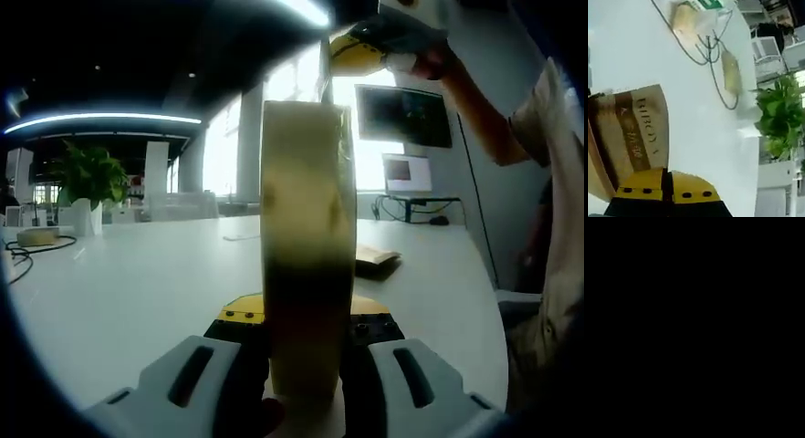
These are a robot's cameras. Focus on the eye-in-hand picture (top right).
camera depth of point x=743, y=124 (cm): 86.8
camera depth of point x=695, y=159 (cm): 55.3
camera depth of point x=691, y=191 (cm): 9.0
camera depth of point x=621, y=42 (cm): 38.6
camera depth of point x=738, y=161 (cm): 82.8
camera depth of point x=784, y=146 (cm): 73.5
